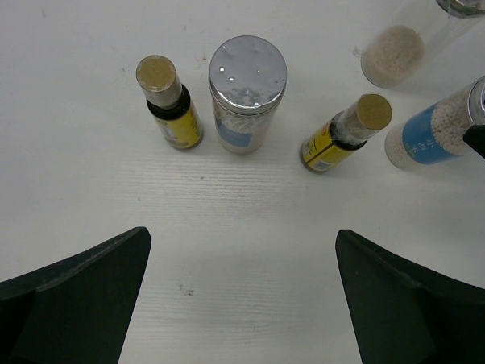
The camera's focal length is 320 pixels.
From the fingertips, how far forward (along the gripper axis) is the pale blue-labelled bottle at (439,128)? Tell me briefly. Estimated 14.9 centimetres.
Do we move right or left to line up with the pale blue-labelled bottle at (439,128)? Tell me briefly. Should be right.
